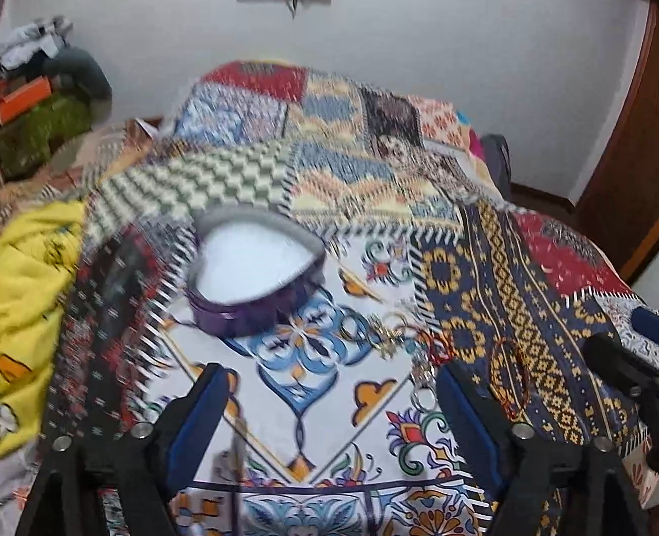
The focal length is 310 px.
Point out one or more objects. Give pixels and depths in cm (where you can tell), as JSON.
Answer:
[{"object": "purple heart-shaped box", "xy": [251, 279], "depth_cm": 19.9}, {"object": "yellow blanket", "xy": [15, 314]}, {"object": "thin red bracelet", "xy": [508, 380]}, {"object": "patchwork bedspread", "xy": [312, 531], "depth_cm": 11.2}]

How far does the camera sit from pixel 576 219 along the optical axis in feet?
5.497

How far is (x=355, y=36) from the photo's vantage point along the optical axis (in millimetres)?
1121

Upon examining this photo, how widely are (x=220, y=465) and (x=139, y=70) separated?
1.706 meters

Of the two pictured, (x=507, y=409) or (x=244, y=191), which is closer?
(x=507, y=409)

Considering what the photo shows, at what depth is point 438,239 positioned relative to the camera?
27.7cm

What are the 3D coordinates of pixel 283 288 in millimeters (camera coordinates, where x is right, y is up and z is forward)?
(-28, -12, 188)

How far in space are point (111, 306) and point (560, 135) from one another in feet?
7.216

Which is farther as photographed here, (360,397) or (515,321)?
(515,321)

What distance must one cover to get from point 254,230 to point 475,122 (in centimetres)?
165.6

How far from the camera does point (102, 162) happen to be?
70.5cm

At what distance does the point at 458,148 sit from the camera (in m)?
0.695

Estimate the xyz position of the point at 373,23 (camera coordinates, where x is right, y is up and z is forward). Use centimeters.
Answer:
(19.4, 111.3, 107.2)

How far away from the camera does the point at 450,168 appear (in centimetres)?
63.3

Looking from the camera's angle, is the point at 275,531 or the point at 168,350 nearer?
the point at 275,531

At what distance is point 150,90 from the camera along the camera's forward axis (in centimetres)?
118.5

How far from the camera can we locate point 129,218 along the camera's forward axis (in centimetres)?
24.8

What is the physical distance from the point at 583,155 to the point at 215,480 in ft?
7.972
